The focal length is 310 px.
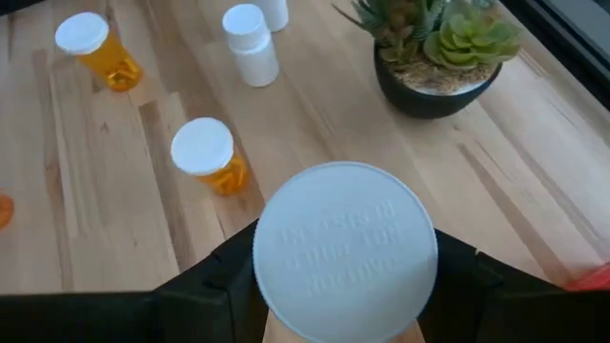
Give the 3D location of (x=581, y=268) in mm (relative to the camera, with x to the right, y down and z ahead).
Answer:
(206, 74, 233)

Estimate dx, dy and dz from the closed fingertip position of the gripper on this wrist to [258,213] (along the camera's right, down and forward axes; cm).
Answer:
(-5.6, 1.9, 16.0)

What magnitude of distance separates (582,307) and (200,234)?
265 mm

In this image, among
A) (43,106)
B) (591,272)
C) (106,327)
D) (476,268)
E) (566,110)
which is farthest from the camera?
(43,106)

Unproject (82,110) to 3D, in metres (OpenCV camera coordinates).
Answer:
(-0.245, -0.065, 0.327)

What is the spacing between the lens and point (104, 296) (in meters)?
0.035

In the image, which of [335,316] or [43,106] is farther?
[43,106]

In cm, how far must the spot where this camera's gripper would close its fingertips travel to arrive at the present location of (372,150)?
18.4

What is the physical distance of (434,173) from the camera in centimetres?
27.0

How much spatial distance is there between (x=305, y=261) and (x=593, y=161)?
12.20 inches

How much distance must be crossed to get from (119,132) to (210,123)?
0.146 metres

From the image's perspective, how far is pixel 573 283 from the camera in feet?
0.754

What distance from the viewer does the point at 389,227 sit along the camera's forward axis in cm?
7.4

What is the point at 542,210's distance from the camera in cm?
25.1

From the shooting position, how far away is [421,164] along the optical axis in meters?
0.275

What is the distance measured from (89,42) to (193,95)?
9.8 centimetres

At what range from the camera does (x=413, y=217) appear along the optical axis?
7.5 centimetres

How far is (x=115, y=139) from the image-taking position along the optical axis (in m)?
0.309

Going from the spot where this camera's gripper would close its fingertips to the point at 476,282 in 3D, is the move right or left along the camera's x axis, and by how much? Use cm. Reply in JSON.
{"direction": "right", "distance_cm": 2.2}

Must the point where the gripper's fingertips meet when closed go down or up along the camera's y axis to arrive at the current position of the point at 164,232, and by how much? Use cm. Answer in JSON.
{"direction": "down", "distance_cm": 3.5}

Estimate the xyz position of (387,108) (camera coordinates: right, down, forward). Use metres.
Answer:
(0.074, -0.061, 0.298)

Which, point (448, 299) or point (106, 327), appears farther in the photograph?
point (448, 299)

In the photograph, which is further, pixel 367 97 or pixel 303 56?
pixel 303 56

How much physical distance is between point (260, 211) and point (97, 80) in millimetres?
247

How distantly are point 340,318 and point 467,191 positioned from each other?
0.231 m

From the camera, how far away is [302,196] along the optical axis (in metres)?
0.077

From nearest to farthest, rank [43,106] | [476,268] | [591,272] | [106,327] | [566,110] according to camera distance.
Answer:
1. [106,327]
2. [476,268]
3. [591,272]
4. [566,110]
5. [43,106]
